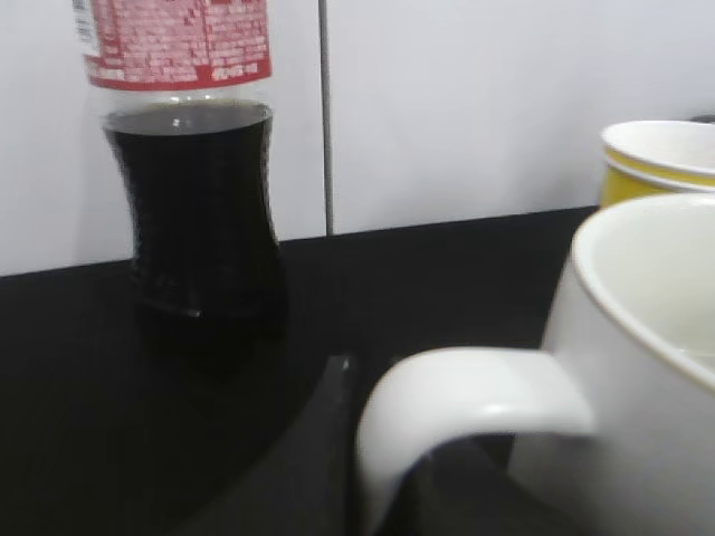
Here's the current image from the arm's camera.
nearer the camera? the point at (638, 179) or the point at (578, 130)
the point at (638, 179)
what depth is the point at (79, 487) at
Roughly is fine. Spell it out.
six inches
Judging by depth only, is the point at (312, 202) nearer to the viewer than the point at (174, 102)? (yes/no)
no
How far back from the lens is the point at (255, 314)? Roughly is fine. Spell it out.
eight inches
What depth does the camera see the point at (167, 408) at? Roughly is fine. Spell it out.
eight inches
